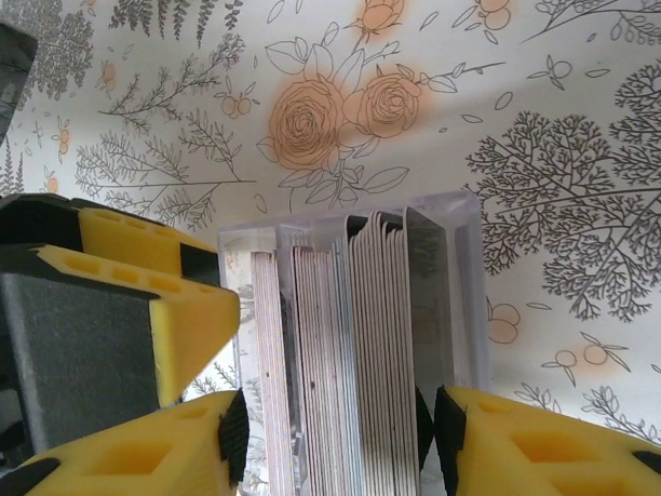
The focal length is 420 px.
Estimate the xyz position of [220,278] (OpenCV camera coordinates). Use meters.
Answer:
(-0.050, 0.014, 0.193)

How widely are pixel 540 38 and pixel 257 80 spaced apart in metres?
0.126

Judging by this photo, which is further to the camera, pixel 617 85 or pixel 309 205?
pixel 309 205

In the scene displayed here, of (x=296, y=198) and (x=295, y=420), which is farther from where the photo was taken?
(x=296, y=198)

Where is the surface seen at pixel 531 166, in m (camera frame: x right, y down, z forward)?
(0.071, -0.029, 0.147)

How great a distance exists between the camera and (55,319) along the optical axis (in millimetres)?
109

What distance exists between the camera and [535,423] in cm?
7.1

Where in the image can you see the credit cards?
(350,346)

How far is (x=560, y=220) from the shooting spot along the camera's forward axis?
0.471 feet

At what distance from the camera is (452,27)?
159 mm

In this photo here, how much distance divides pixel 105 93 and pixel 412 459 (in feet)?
0.901

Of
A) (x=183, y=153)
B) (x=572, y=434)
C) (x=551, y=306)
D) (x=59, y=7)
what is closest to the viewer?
(x=572, y=434)

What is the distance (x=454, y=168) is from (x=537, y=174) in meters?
0.030

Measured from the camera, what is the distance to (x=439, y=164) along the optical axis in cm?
16.3

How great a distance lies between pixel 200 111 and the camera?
0.226m

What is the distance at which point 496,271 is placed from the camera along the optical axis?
0.507 ft

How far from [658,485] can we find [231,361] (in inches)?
7.64

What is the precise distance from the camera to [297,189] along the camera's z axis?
7.75 inches
